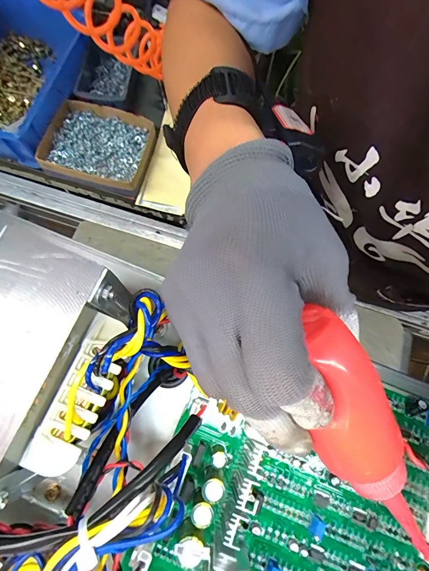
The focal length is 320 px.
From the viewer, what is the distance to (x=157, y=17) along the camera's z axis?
64.2cm

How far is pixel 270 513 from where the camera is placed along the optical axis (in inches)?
7.78

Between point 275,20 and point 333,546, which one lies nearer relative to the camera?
point 333,546

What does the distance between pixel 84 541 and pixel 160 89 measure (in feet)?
2.294

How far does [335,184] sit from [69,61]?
541 mm

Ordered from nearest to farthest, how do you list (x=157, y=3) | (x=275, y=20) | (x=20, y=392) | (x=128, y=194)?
(x=20, y=392) → (x=275, y=20) → (x=128, y=194) → (x=157, y=3)

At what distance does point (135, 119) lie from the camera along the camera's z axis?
22.70 inches

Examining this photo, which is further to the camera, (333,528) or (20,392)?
(333,528)

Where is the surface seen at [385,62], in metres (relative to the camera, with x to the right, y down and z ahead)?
(0.093, -0.122, 0.177)

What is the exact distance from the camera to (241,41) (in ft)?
0.782

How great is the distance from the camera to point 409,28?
0.164m

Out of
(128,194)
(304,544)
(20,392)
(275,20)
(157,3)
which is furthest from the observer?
(157,3)

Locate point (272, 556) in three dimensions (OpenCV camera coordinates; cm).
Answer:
(3.4, 16.1, 19.1)

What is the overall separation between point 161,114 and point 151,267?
1.006 ft

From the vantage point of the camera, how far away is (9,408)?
13.2 cm

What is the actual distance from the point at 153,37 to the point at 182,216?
0.863ft

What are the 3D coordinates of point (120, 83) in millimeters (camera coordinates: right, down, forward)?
(-177, -381, 610)

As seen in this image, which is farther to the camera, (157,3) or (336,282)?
(157,3)

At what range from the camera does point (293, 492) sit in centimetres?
20.0

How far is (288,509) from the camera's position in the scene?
0.198 m

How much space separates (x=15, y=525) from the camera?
16.5cm

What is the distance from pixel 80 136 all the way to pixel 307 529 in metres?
0.638

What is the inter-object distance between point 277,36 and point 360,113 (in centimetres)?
9.8
